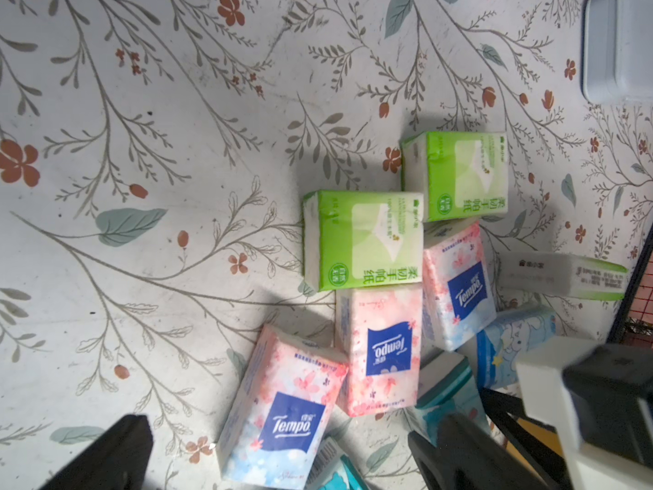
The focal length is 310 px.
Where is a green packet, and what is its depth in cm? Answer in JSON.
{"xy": [455, 165], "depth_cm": 19.5}
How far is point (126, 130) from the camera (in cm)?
15.2
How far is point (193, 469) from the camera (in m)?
0.178
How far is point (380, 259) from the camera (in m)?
0.179
